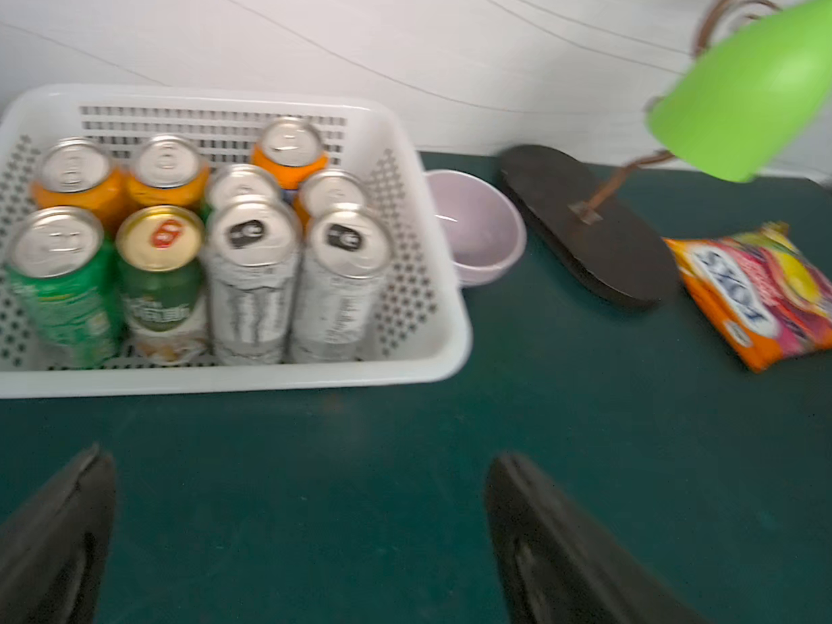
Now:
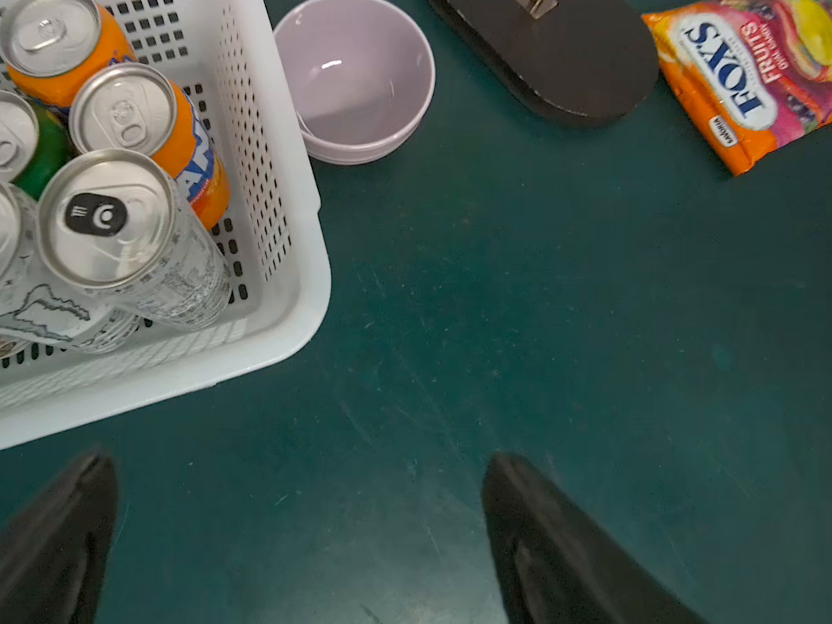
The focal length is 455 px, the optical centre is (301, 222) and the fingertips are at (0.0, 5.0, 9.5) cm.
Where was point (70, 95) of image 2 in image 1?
[299, 180]
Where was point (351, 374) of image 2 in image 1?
[445, 455]
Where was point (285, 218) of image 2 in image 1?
[430, 292]
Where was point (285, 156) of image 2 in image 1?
[435, 249]
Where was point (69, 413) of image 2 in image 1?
[250, 378]
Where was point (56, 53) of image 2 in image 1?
[293, 155]
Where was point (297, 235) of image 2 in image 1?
[443, 302]
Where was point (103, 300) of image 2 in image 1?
[335, 293]
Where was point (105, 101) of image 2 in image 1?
[324, 187]
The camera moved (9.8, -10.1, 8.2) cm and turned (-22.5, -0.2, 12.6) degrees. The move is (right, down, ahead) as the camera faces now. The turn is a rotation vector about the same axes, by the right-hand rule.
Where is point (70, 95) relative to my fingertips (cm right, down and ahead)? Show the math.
In image 1: (299, 180)
Lens distortion: small
Without the rotation = (299, 180) rotated by (22.5, 0.2, -12.6) degrees = (269, -14)
Shift in x = 269 − 70 = 199 px
Pixels from centre = 269 − 301 = -32 px
Depth = (focal length × move right − pixels from centre × move ahead) / shift = (455 × 9.8 − (-32) × 8.2) / 199 = (4459 − (-262.4)) / 199 = 4721.4 / 199 = 23.7 cm
Right of the camera ≈ -12.0 cm
Down from the camera ≈ -6.2 cm
From the fingertips = (right, down, depth) − fingertips = (-12.0, -6.2, 23.7) − (0.0, 5.0, 9.5) = (-12.0, -11.2, 14.2) cm
Between the fingers? no
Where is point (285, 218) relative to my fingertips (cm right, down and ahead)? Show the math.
In image 1: (430, 292)
Lens distortion: small
Without the rotation = (430, 292) rotated by (22.5, 0.2, -12.6) degrees = (428, 81)
Shift in x = 428 − 285 = 143 px
Pixels from centre = 428 − 301 = 127 px
Depth = (focal length × move right − pixels from centre × move ahead) / shift = (455 × 9.8 − 127 × 8.2) / 143 = (4459 − 1041.4) / 143 = 3417.6 / 143 = 23.9 cm
Right of the camera = (x − centre x) × depth / focal length = (285 − 301) × 23.9 / 455 = -0.8 cm
Down from the camera = (y − centre y) × depth / focal length = (218 − 222) × 23.9 / 455 = -0.2 cm
From the fingertips = (right, down, depth) − fingertips = (-0.8, -0.2, 23.9) − (0.0, 5.0, 9.5) = (-0.8, -5.2, 14.4) cm
Between the fingers? no
